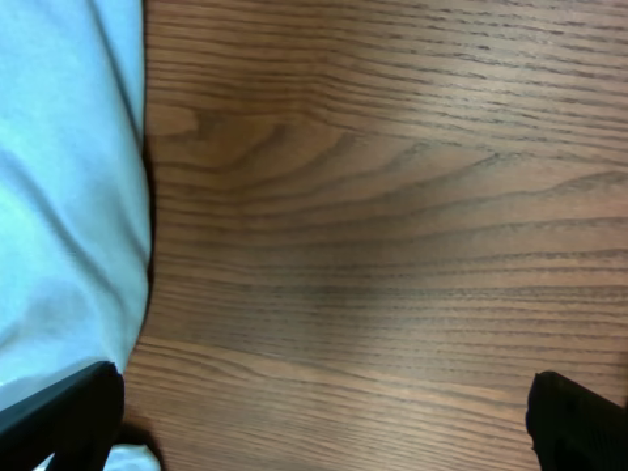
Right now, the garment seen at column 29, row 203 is 0.178 m from the gripper tips.
